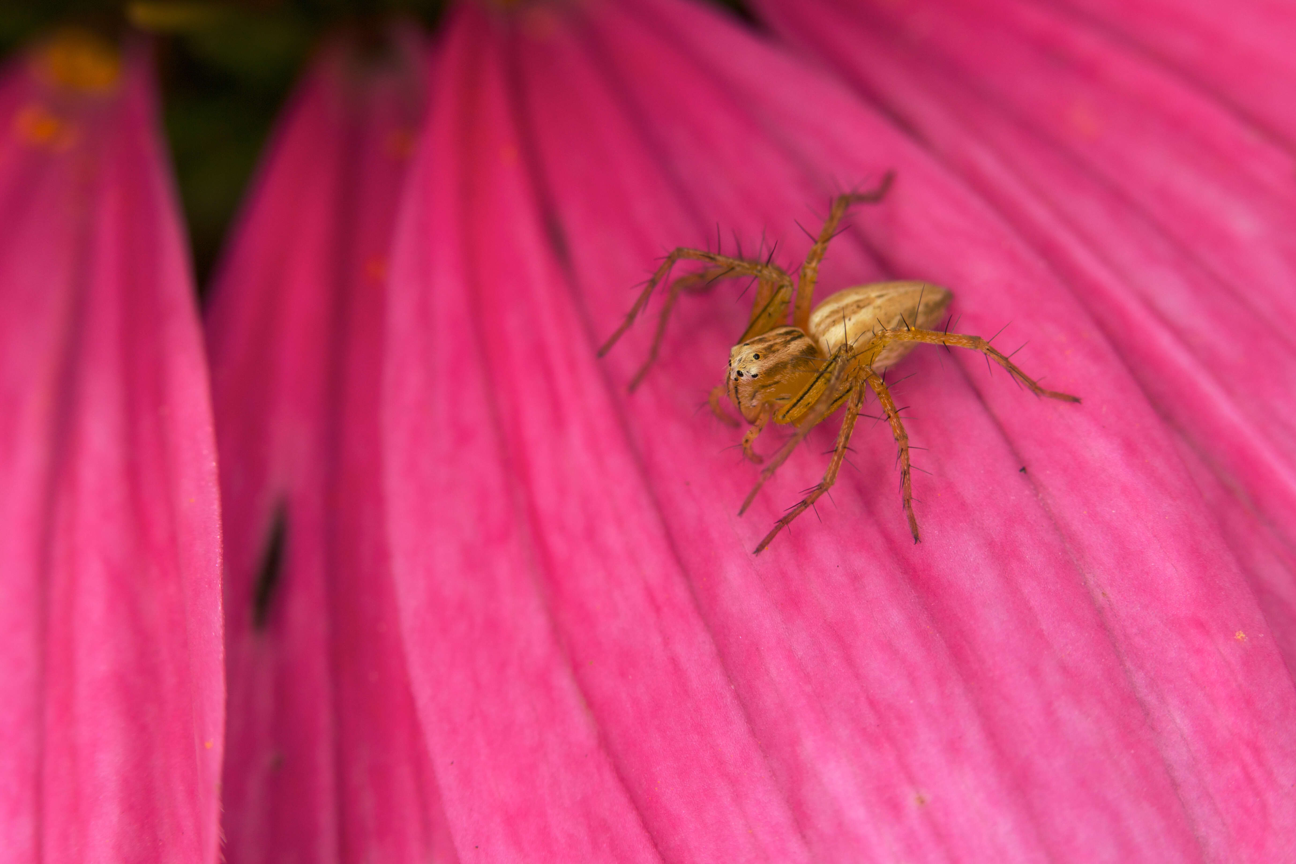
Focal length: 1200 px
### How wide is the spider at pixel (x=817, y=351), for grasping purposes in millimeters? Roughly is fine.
9 millimetres

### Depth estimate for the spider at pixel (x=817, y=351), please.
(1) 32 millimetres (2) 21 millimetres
(1) 32 millimetres

